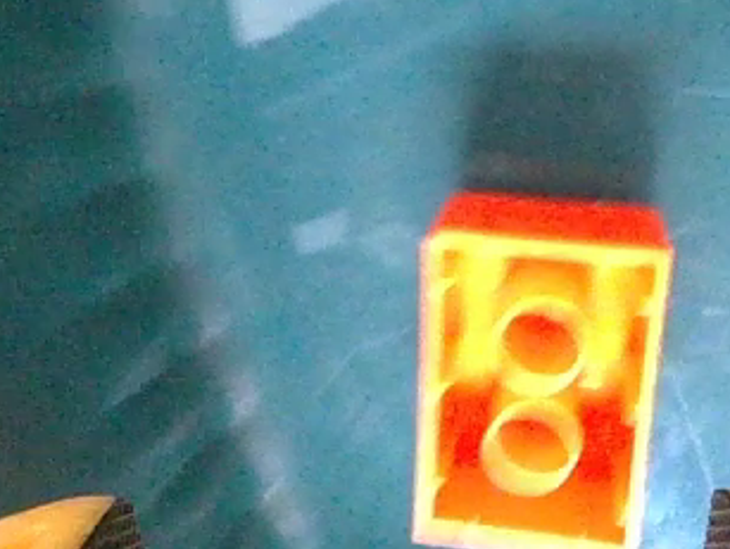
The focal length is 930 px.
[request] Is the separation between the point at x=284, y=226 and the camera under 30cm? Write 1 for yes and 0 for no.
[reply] 1
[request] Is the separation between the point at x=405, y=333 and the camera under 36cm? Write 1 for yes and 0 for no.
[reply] 1
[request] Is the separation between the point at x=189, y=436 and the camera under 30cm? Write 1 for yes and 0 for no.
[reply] 1
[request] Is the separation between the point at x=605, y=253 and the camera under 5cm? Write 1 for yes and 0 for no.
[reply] 0
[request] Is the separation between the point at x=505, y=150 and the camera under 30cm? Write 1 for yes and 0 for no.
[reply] 1
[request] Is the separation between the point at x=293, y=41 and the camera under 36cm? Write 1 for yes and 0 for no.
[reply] 1
